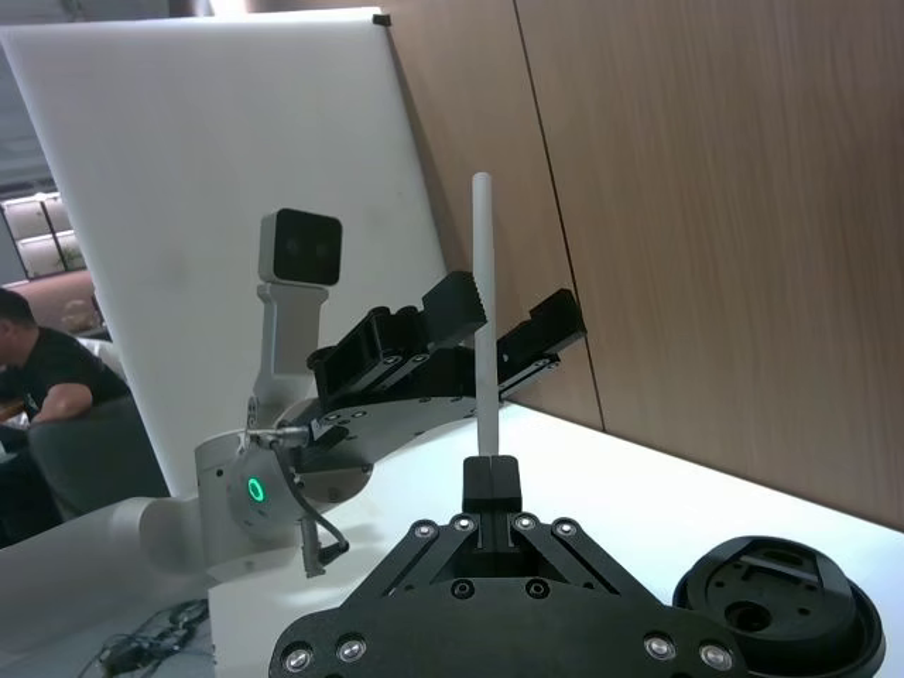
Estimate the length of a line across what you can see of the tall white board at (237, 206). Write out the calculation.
True span: about 51.9 cm
Endpoints: (87, 264), (412, 140)
Span in pixels = sqrt((412 - 87)^2 + (264 - 140)^2) = 348 px
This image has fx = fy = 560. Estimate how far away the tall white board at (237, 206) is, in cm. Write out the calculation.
Distance = focal length * true span / span in pixels = 560 * 51.9 / 348 = 83.5 cm
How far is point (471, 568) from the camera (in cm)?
14.6
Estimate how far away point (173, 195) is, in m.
0.779
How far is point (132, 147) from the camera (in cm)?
75.1
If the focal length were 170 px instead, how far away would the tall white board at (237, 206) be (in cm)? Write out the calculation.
Distance = focal length * true span / span in pixels = 170 * 51.9 / 348 = 25.4 cm
